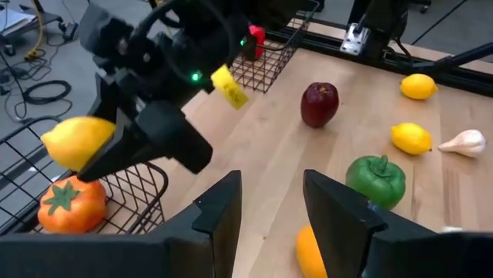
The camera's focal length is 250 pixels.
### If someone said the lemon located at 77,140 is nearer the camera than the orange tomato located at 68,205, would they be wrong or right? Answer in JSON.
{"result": "right"}

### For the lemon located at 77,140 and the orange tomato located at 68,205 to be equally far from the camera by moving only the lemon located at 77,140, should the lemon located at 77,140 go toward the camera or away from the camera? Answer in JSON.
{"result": "away from the camera"}

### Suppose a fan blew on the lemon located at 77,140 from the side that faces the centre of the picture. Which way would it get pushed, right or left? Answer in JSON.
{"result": "left"}

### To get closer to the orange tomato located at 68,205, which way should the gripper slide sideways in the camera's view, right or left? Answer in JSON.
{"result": "left"}

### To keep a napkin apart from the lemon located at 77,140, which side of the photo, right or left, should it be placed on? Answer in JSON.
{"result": "right"}

